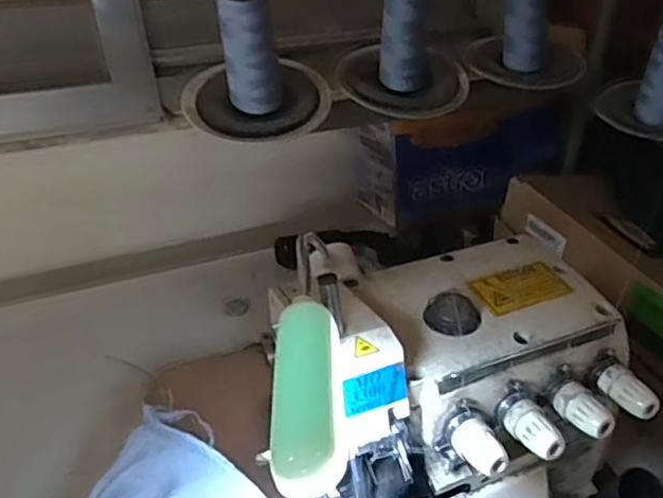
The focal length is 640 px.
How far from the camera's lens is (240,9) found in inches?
19.13

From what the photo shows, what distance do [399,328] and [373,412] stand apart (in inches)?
2.41

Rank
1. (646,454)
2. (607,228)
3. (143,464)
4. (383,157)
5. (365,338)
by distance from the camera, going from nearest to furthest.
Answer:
1. (365,338)
2. (143,464)
3. (646,454)
4. (607,228)
5. (383,157)

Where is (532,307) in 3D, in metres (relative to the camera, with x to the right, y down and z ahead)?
(0.127, 0.037, 0.386)

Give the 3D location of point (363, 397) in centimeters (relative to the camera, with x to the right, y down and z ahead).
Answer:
(1.8, 7.8, 32.8)

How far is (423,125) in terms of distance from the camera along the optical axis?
689mm

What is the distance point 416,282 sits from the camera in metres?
0.412

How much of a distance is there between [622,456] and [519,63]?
1.234 ft

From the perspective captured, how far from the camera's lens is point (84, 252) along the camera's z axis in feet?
2.565

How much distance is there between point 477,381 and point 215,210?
527 millimetres

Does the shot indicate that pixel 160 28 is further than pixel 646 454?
Yes

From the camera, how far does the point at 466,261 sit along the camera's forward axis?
17.00 inches

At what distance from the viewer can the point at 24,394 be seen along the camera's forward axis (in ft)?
2.372

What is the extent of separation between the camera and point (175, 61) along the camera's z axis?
721 mm

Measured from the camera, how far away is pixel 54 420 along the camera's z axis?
2.031 ft

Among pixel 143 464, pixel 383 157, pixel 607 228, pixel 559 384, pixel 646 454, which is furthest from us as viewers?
pixel 383 157

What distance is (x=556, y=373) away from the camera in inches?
14.47

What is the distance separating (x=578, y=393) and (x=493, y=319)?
67 millimetres

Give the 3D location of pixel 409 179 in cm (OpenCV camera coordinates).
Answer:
(9.0, -7.6, 70.8)

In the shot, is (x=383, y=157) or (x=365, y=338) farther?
(x=383, y=157)

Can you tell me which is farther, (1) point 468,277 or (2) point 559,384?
(1) point 468,277

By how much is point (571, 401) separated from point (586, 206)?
0.294 metres

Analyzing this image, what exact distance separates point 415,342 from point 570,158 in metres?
0.438
